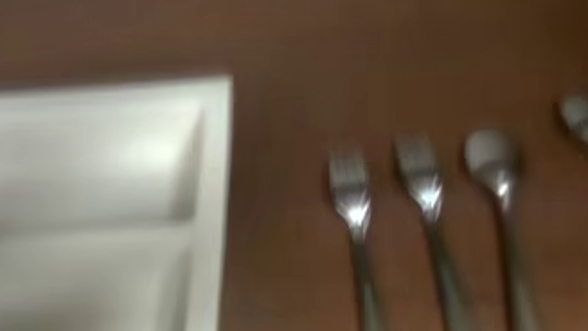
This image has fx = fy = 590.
Query: Need depth of the spot at (135, 119) from the camera. [mm] Format: JSON
Result: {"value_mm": 435}
Query: the depth at the spoon at (522, 317) (mm)? Format: JSON
Result: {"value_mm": 361}
Query: I'd like the distance from the camera to the spot at (124, 137). [mm] Format: JSON
Result: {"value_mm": 450}
Query: Work out how far the spot at (238, 259) is from the camera's viewpoint. [mm] Format: JSON
Result: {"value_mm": 406}
Query: i need the depth for the spot at (468, 29)
[mm] Format: JSON
Result: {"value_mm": 500}
Query: distance from camera to the spot at (92, 107) (mm)? Format: JSON
Result: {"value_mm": 430}
Query: what is distance of the spot at (272, 195) to the camera
[mm] Format: JSON
Result: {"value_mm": 430}
